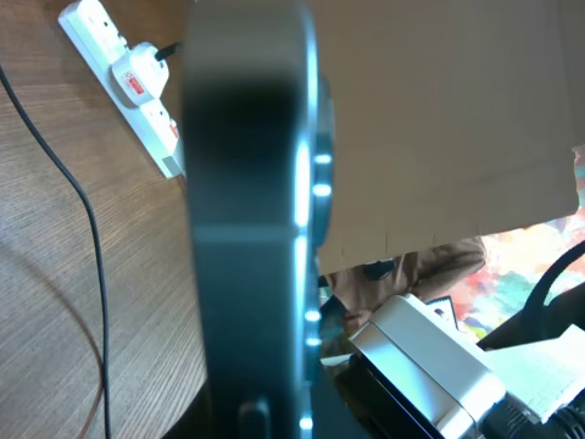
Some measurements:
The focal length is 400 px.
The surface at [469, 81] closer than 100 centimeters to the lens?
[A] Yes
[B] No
A
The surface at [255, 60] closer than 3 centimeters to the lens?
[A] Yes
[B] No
B
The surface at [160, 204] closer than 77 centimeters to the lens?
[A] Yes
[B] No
A
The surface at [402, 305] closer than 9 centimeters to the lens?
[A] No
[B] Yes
A
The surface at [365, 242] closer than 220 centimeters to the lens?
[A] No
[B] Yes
B
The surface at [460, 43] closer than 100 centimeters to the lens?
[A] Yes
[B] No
A
